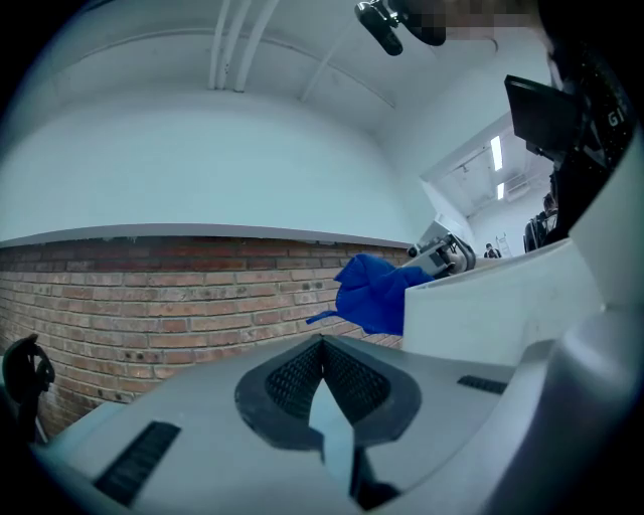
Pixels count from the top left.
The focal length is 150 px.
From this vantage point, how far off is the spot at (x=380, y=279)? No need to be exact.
17 centimetres
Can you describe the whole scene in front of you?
I see my gripper with dark, textured fingers in the foreground, and a crumpled blue fabric item beside a white surface beyond it. Behind them is a wall with red brick below and plain white above. On the right, an opening shows another area with bright ceiling lights.
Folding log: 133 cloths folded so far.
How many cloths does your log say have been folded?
The log says 133 cloths have been folded so far.
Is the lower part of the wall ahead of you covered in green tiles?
No, the lower part of the wall is made of reddish brick.
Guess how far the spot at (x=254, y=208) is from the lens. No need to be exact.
58 centimetres
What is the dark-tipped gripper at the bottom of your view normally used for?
Grasping and holding objects
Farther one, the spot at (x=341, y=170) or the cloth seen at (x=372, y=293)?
the spot at (x=341, y=170)
